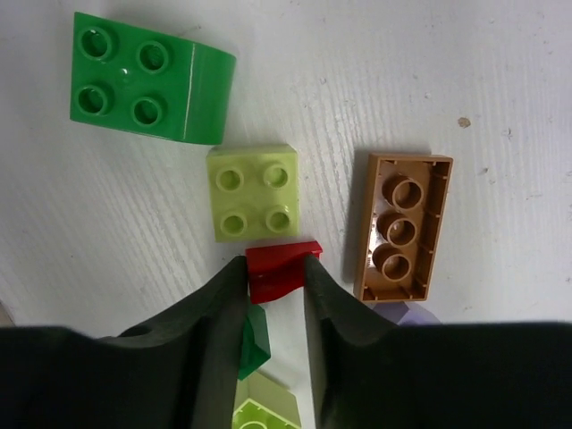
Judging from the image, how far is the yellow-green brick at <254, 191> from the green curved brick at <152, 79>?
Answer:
48 millimetres.
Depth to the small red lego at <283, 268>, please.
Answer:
143 millimetres.
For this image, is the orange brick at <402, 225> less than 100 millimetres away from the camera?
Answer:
No.
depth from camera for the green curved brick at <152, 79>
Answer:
107 millimetres.
